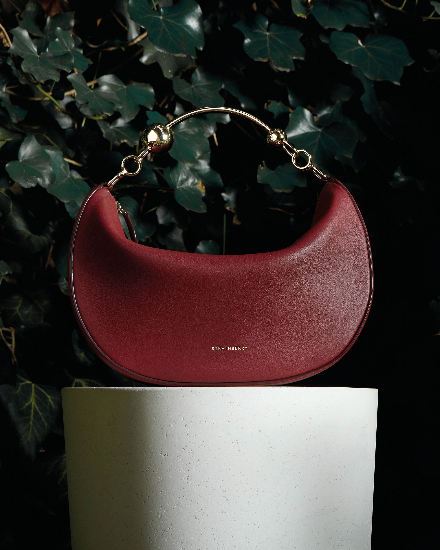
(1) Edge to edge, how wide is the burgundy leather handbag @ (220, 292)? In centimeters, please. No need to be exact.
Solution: Approx. 24 cm.
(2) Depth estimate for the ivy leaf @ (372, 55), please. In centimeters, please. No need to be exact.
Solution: Approx. 63 cm.
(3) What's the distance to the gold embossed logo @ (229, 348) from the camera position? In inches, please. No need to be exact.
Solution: Approx. 20 in.
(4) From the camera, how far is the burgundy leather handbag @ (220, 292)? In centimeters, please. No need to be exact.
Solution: Approx. 50 cm.
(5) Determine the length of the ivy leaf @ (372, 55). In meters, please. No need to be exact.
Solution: Approx. 0.09 m.
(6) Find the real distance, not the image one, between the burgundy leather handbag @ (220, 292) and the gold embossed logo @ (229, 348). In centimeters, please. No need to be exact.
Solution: Approx. 5 cm.
